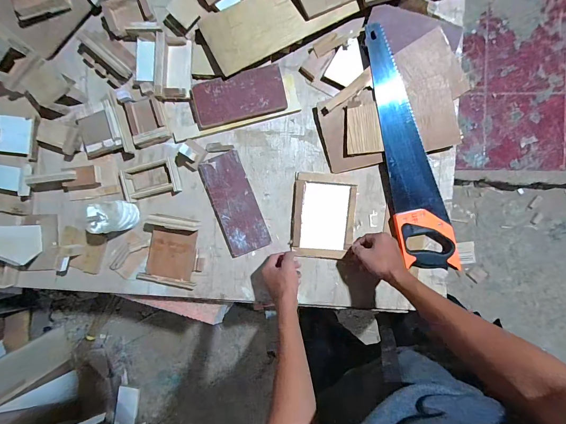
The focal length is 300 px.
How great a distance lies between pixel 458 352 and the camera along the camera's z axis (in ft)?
1.355

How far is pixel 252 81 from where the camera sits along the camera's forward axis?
64.0 cm

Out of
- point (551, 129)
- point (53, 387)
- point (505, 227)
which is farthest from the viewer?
point (53, 387)

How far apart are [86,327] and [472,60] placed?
211.4 cm

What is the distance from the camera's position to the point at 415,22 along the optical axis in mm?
627

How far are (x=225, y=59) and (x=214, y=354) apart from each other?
1.305 metres

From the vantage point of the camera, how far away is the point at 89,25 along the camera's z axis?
672 millimetres

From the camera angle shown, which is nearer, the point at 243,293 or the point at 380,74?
the point at 380,74

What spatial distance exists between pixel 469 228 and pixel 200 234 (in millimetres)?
1208

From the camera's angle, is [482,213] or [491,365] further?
[482,213]

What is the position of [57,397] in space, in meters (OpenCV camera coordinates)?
(-1.111, 0.919, 1.488)

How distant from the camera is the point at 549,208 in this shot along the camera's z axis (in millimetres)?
1278

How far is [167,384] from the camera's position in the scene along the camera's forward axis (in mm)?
1489

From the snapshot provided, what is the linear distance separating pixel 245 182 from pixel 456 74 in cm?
48.9

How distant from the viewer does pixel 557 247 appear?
51.06 inches

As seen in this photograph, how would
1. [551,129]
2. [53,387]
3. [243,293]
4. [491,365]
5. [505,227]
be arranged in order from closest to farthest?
1. [491,365]
2. [243,293]
3. [551,129]
4. [505,227]
5. [53,387]

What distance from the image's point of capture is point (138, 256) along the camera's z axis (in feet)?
2.248

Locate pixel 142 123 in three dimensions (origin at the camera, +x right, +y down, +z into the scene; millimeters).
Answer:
(-310, -195, 664)

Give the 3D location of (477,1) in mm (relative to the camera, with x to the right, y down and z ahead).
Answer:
(791, -854, 1223)

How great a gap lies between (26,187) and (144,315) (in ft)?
3.255

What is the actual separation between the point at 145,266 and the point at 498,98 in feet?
4.588

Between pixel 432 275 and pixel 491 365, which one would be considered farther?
pixel 432 275

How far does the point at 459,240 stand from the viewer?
1.381 m
